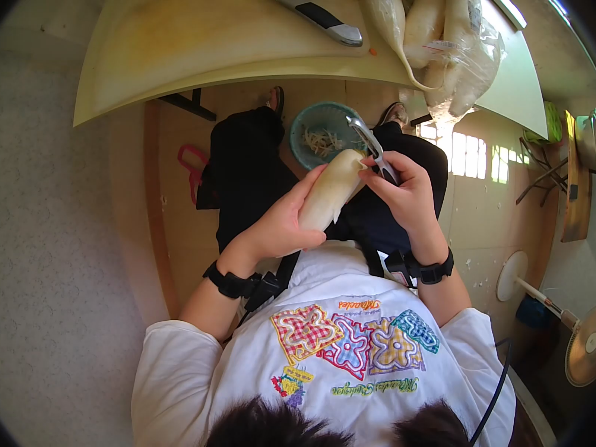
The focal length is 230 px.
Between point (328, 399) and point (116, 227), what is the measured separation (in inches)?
38.08

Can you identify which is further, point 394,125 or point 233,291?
point 394,125

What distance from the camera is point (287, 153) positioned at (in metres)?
0.748

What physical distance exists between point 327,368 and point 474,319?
0.808ft

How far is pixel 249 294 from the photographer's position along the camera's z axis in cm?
33.6

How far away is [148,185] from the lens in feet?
2.982

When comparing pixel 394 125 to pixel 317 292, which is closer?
pixel 317 292

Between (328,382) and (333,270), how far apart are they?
18.3 centimetres

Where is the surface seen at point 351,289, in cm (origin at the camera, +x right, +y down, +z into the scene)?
(7.7, 9.3, 31.1)

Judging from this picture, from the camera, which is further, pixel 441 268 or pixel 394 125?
pixel 394 125

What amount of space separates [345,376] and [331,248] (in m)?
0.232

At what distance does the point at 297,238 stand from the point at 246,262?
0.082 meters

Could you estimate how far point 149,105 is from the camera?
2.731ft

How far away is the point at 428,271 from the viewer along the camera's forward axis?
0.285 m

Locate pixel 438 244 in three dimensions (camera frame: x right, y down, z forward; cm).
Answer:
(19.3, 2.8, 27.0)

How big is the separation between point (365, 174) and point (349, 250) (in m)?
0.151

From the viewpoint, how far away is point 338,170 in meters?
0.288

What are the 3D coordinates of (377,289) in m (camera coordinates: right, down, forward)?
(0.118, 0.097, 0.315)

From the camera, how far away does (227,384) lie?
6.48 inches

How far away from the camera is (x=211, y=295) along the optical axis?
1.018ft

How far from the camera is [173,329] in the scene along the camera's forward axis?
25.5 centimetres
